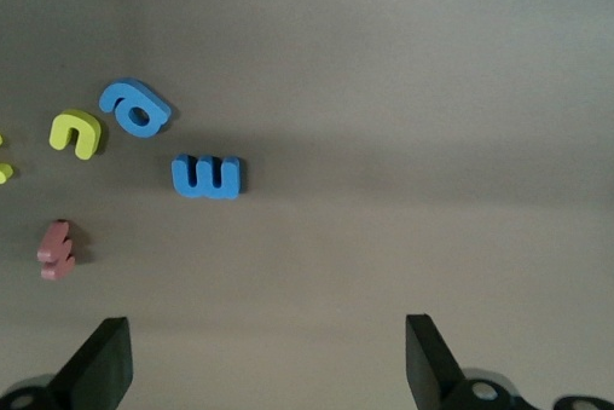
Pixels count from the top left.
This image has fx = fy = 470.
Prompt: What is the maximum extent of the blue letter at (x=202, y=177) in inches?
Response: about 1.5 in

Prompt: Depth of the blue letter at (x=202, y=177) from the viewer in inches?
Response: about 10.1 in

